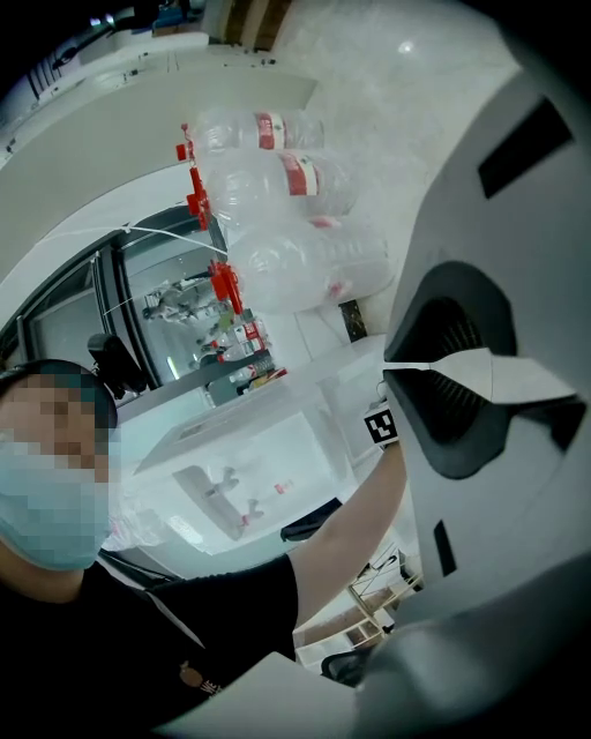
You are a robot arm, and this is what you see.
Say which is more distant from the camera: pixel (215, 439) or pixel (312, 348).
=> pixel (312, 348)
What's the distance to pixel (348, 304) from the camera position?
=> 68.9 cm
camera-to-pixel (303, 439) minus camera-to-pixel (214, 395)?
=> -57.9 cm
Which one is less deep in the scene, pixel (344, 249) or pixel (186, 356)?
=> pixel (344, 249)
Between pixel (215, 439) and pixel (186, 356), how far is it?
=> 110.2 cm
